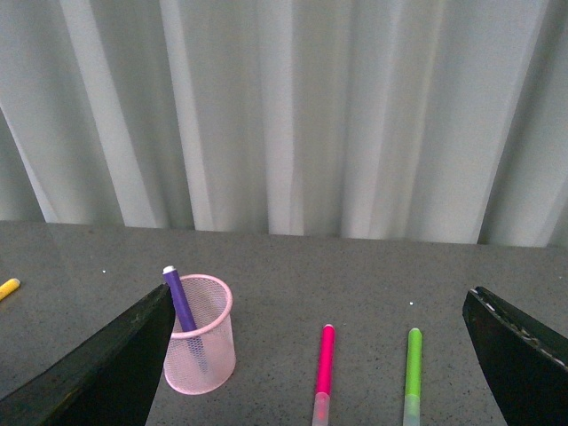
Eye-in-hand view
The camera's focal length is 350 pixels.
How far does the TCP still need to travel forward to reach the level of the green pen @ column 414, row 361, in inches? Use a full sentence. The axial distance from the jaws to the green pen @ column 414, row 361 is 7.4in.
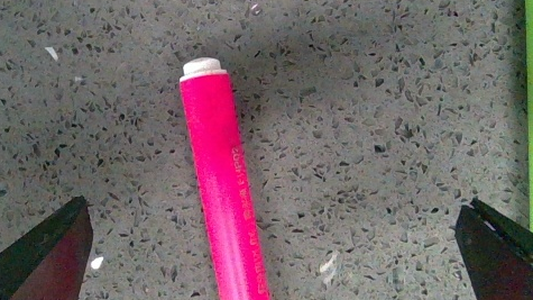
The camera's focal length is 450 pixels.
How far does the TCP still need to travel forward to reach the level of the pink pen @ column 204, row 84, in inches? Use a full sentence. The axial distance from the jaws to the pink pen @ column 204, row 84 is 1.7in.
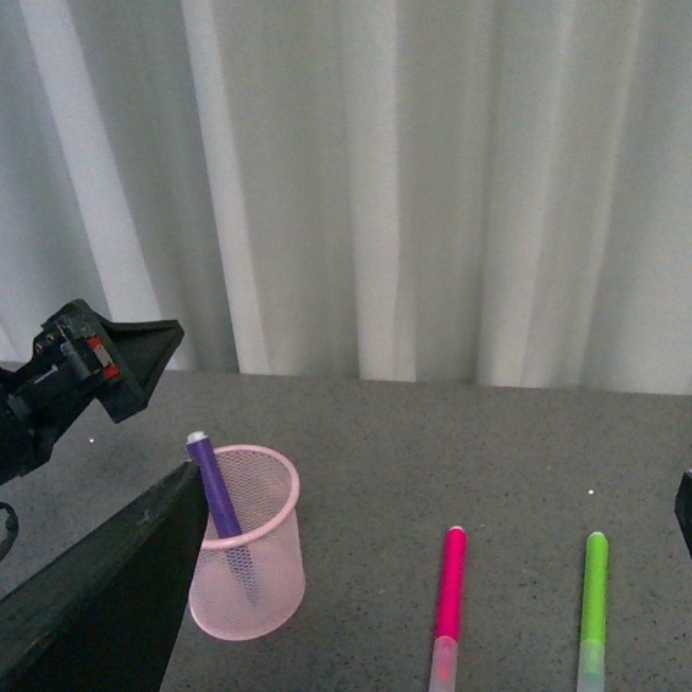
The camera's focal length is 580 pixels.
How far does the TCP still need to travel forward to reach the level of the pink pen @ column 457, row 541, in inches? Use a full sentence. The axial distance from the jaws to the pink pen @ column 457, row 541 is 9.1in.
